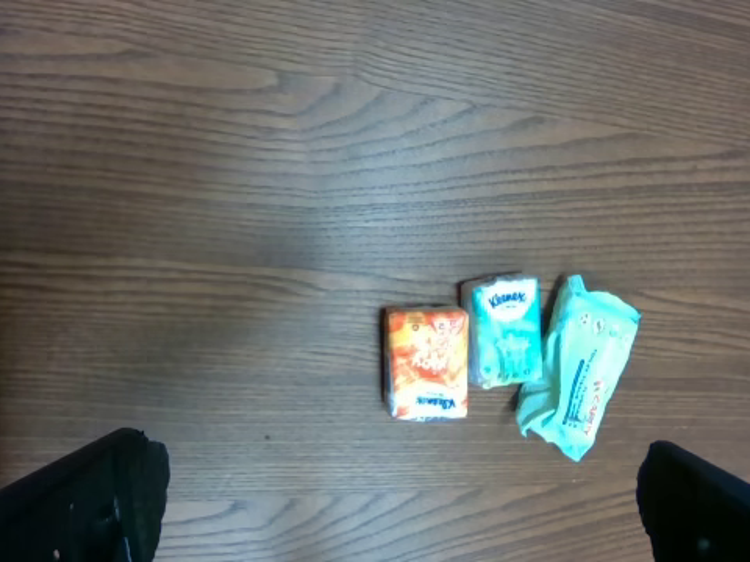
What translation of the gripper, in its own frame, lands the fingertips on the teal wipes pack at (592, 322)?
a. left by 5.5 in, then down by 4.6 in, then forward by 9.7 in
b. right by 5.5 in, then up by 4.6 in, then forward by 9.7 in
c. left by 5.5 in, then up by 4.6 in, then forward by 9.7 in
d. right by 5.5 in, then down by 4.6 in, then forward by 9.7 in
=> d
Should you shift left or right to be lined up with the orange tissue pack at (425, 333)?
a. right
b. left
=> a
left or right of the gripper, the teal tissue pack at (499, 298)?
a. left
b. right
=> b
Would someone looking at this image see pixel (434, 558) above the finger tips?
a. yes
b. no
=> b
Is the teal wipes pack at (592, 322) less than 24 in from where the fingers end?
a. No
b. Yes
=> b
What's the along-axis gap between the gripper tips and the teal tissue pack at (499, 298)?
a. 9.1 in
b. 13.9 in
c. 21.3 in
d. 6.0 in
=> a
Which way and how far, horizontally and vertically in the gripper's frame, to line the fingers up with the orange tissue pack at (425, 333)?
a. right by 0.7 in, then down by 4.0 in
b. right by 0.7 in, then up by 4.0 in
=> a
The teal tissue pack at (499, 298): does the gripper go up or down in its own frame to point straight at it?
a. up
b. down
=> b
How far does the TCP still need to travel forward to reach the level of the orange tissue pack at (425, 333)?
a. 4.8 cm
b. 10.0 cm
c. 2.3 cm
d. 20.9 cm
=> d
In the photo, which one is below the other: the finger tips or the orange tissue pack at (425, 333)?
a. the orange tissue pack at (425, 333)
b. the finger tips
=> b
